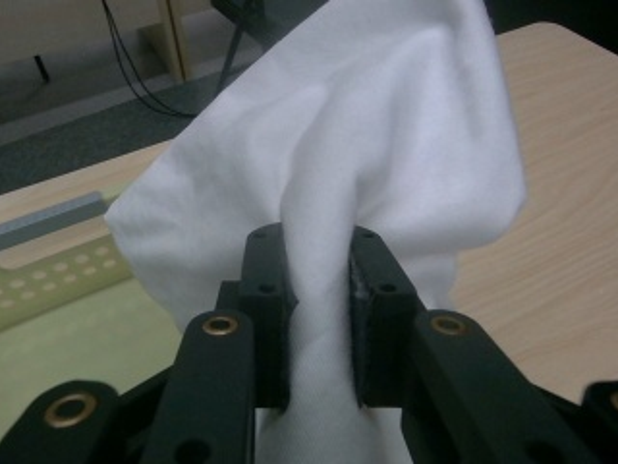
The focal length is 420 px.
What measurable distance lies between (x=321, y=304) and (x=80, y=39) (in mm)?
1539

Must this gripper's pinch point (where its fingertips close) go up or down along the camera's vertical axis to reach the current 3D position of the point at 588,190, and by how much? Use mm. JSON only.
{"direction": "up", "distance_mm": 46}

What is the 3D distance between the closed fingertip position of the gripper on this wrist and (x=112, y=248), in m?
0.232

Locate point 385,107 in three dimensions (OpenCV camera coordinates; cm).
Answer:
(1.9, -3.2, 11.1)

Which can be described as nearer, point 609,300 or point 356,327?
point 356,327

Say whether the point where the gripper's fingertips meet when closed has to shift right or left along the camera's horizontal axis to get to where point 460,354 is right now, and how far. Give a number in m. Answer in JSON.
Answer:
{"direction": "right", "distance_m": 0.024}

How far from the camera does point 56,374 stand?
274mm

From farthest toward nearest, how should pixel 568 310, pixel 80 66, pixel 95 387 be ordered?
1. pixel 80 66
2. pixel 568 310
3. pixel 95 387

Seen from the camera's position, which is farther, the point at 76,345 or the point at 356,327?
the point at 76,345

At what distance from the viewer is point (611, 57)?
1.789 feet

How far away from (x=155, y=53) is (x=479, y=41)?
6.084 ft

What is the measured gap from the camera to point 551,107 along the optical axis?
48.0cm

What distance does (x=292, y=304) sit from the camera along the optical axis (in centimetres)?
8.7

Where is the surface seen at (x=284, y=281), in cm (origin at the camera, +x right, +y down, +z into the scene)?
(-0.5, 1.0, 8.7)

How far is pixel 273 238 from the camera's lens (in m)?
0.096

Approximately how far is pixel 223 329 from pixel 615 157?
49.0 centimetres

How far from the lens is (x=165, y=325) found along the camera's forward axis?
30.1 cm

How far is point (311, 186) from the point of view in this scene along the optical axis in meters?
0.097

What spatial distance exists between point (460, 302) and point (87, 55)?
1.876 metres

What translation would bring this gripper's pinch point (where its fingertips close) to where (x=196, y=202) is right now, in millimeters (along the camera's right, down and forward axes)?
(-42, -19, 42)

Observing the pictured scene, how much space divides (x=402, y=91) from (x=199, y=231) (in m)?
0.084

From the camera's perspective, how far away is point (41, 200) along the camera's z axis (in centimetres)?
36.3

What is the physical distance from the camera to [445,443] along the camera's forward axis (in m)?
0.064

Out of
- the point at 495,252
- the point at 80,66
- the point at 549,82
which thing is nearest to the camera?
the point at 495,252

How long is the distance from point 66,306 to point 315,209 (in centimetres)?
28.7

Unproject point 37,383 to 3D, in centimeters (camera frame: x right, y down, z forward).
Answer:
(-18.6, 10.4, 26.9)
